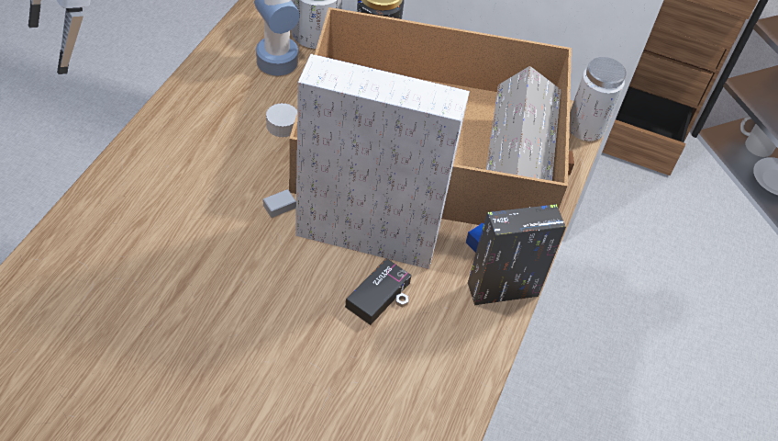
I need the actual distance from the cap seen at (281,119) to the jar seen at (596,98), not the on-screen one. Use metres. No need to be exact. Just the number.
=> 0.5
I need the actual distance from the point at (594,406) to the box seen at (378,291), not the on-screen one. Use metres. No need to be exact. Just the number.
=> 1.0
I need the actual distance from the point at (6,54) to the point at (721,36), not the on-screen one. Use metres. No need to be exact. Just the number.
=> 2.0
